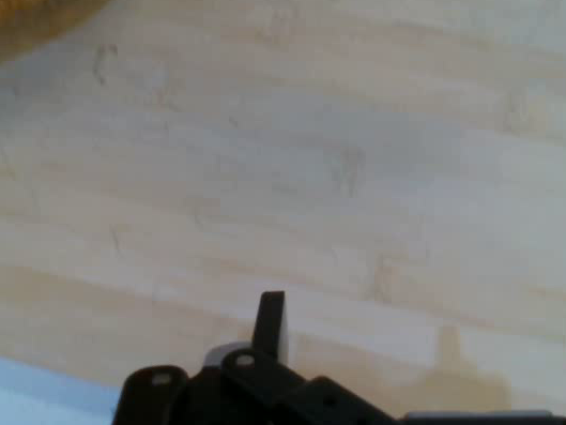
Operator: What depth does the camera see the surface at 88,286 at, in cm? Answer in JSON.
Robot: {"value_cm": 32.4}
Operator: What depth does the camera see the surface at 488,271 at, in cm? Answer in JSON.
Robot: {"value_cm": 30.3}
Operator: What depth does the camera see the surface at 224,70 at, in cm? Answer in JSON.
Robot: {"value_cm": 33.8}
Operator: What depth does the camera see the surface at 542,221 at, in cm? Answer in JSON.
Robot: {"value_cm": 30.5}
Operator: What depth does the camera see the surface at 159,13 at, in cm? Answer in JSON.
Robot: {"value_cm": 34.9}
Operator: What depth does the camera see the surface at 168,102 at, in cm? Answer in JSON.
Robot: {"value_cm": 33.8}
